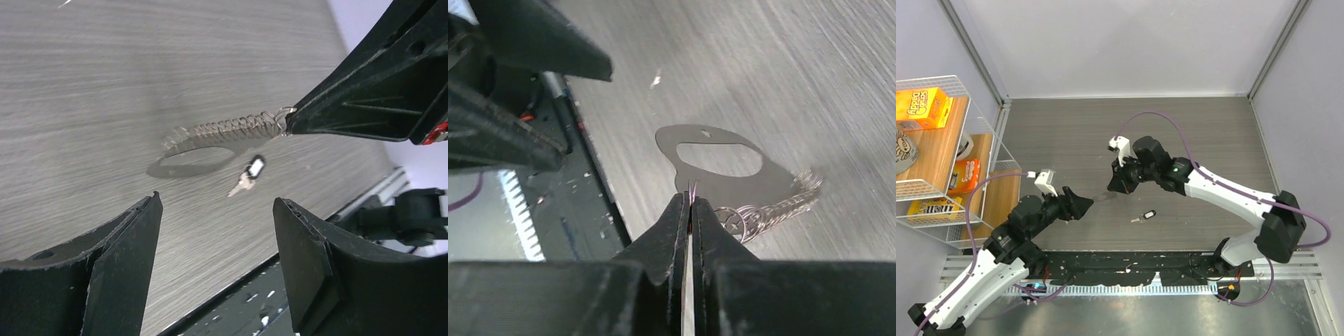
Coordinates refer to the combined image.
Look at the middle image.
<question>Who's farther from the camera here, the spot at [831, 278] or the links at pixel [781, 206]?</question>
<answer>the links at pixel [781, 206]</answer>
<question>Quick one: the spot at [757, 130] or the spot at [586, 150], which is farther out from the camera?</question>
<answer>the spot at [586, 150]</answer>
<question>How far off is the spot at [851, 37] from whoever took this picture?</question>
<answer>28.5 cm</answer>
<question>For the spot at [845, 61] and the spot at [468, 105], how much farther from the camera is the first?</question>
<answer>14.3 cm</answer>
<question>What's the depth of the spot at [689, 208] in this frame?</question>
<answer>12.7 cm</answer>
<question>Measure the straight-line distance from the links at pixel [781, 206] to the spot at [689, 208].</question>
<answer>18.8 cm</answer>
